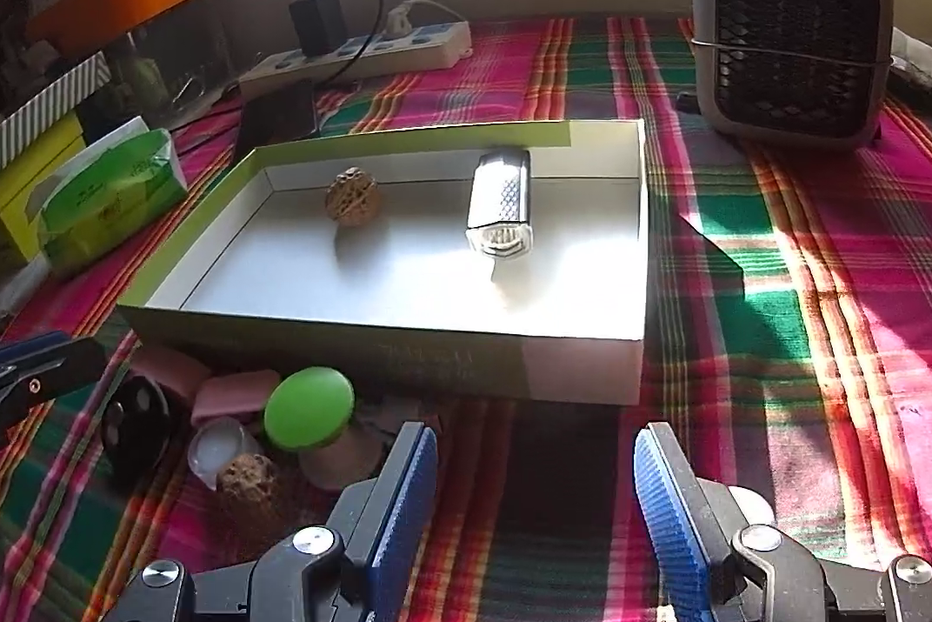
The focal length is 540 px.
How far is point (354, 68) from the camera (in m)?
0.424
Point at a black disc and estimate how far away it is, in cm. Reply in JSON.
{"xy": [134, 428], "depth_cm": 16.1}
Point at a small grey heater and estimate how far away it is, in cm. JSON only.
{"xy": [791, 35], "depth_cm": 22.1}
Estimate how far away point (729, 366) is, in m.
0.170
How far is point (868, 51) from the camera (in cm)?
20.7
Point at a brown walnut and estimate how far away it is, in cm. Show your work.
Pixel: (353, 192)
Endpoints: (333, 219), (374, 178)
Span in the image = √((374 - 333)² + (219 - 178)²) = 58 px
Actual span ≈ 2.8 cm
Distance from the camera = focal length · actual span / span in the image = 540 · 2.8 / 58 = 26.1 cm
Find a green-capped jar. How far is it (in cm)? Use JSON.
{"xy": [309, 409], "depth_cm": 14.7}
